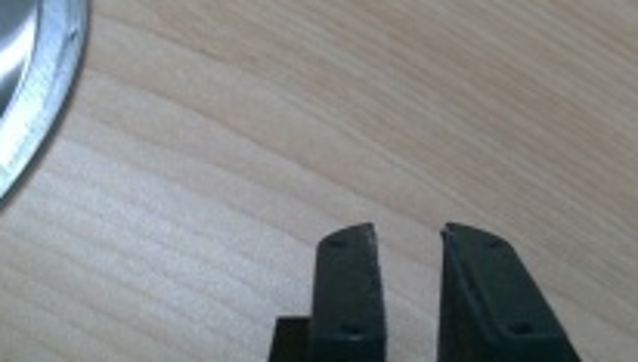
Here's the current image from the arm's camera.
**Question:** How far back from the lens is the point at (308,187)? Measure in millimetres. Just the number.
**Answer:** 143

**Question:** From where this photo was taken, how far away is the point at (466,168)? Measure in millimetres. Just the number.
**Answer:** 146

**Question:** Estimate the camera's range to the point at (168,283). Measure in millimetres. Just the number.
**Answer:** 133

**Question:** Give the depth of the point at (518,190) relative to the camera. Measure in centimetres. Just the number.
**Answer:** 14.5

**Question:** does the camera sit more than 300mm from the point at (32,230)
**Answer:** No

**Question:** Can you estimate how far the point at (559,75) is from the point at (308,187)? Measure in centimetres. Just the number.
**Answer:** 6.5

